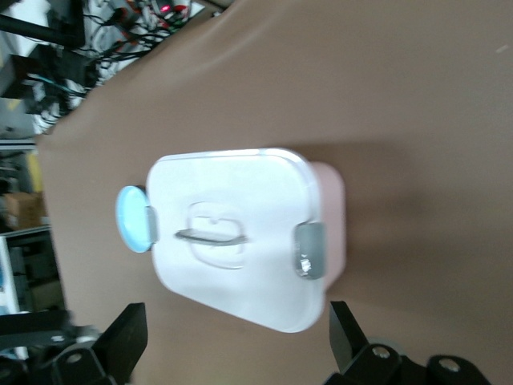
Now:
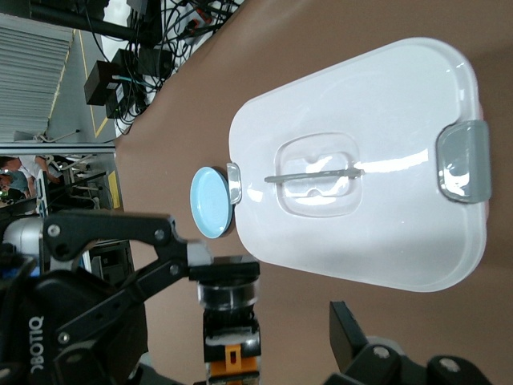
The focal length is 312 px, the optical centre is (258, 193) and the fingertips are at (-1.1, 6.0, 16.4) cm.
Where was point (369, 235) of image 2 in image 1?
[250, 287]
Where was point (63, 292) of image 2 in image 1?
out of view
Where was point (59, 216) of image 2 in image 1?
out of view
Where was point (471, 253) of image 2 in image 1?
[312, 313]
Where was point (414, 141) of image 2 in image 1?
[280, 228]
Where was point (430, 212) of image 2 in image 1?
[287, 280]
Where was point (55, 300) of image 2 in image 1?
out of view
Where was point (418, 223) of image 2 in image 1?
[280, 286]
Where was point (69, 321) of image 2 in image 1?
out of view
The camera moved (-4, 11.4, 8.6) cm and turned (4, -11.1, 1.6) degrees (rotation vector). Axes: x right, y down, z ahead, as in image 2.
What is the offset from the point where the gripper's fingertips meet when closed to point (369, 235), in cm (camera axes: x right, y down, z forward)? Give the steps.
Same point in image 1: (250, 287)
Lens distortion: small
Without the rotation = (250, 287) rotated by (-4, 11.1, -1.6) degrees = (315, 312)
Shift in y = 312 - 235 = 77 px
Pixels from centre = 312 - 193 = 119 px
Depth = (focal length * move down - pixels from centre * move ahead) / shift = (312 * 11.4 - 119 * 8.6) / 77 = (3556.8 - 1023.4) / 77 = 2533.4 / 77 = 32.9 cm
Right of the camera ~ 11.9 cm
Down from the camera ~ 4.4 cm
From the fingertips = (right, down, depth) - fingertips = (11.9, 4.4, 32.9) - (-1.1, 6.0, 16.4) = (13.0, -1.6, 16.5) cm
If I closed now, would that point be between the fingertips? no
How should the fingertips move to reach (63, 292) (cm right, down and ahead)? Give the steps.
Same point in image 1: out of view, so can't triangulate
Depth ~ 14.9 cm
Right of the camera = (x - centre x) * depth / focal length = (63 - 258) * 14.9 / 312 = -9.3 cm
Down from the camera = (y - centre y) * depth / focal length = (292 - 193) * 14.9 / 312 = 4.7 cm
From the fingertips = (right, down, depth) - fingertips = (-9.3, 4.7, 14.9) - (-1.1, 6.0, 16.4) = (-8.2, -1.3, -1.5) cm
If I closed now, would that point be between the fingertips? no
